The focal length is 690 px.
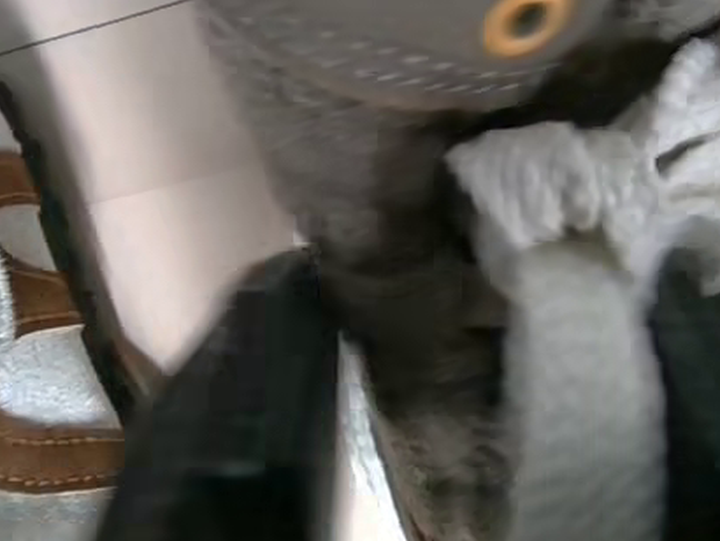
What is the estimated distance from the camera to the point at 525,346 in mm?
61

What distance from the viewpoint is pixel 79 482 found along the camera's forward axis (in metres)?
0.113

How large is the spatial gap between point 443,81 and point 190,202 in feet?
0.302

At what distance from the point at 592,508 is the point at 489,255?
0.97 inches

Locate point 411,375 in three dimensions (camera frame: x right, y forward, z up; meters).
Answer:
(0.006, 0.081, -0.012)

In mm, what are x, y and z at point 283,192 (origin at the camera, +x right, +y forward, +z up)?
(-8, 75, 9)

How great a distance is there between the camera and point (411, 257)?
7.8 cm

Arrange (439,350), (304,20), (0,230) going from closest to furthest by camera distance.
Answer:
(304,20)
(439,350)
(0,230)

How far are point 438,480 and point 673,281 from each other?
0.036 meters

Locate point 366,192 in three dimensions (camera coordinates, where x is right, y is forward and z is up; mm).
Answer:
(1, 72, 8)

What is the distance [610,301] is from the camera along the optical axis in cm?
6.1

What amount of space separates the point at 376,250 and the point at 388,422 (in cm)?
2.2

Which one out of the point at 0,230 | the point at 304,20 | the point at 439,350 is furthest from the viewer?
the point at 0,230

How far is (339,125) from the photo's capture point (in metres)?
0.065

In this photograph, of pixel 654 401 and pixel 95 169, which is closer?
pixel 654 401

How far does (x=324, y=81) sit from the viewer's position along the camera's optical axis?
60mm

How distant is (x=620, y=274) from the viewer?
6.3 cm

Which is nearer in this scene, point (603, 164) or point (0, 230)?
point (603, 164)

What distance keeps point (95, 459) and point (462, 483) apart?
6.4 centimetres

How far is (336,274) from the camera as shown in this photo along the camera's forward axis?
0.268 feet

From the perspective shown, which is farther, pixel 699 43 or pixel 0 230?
pixel 0 230

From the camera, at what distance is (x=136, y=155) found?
139mm
